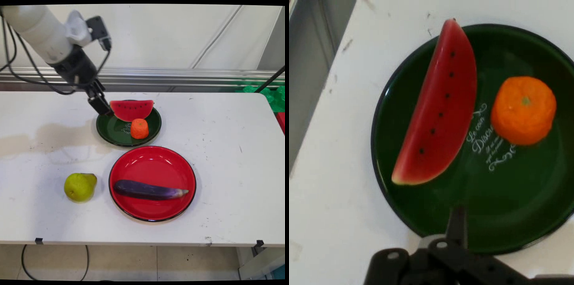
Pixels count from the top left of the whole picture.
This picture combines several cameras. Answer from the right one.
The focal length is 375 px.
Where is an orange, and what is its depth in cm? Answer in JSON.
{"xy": [523, 110], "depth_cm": 33.5}
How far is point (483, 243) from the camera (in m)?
0.355
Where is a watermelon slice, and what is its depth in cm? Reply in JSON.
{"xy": [439, 106], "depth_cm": 33.8}
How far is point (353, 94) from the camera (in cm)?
42.5
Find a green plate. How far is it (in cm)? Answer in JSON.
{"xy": [540, 186], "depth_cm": 36.9}
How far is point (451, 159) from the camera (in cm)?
37.2
